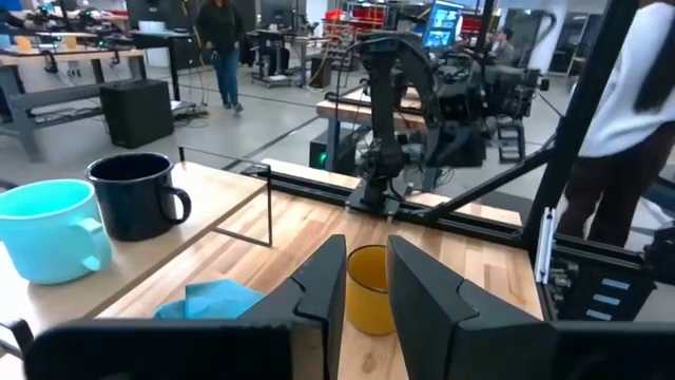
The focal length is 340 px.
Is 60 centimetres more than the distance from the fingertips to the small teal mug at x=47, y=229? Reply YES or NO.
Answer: YES.
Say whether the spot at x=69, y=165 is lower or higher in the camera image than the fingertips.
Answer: Higher.
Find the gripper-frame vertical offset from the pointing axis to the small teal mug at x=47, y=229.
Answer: Down: 9.0 centimetres.
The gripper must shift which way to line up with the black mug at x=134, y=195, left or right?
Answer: Left.
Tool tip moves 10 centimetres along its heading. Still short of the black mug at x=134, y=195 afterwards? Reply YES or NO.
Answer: YES.
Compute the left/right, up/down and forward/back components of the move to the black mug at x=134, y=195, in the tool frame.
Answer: Left: 26.1 centimetres; down: 8.9 centimetres; forward: 28.9 centimetres.
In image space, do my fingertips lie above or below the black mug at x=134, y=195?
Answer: Below.
